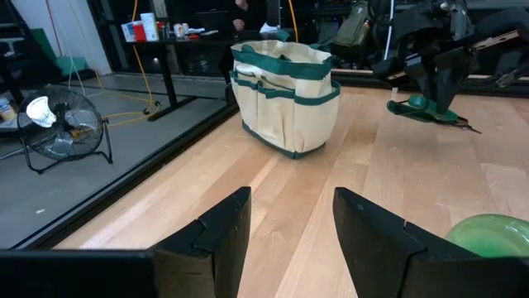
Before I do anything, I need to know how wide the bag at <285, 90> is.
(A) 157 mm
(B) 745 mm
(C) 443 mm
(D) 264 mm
A
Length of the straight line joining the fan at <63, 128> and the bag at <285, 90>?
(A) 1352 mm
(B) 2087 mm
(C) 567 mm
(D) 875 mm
B
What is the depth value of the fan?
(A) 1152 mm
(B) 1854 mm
B
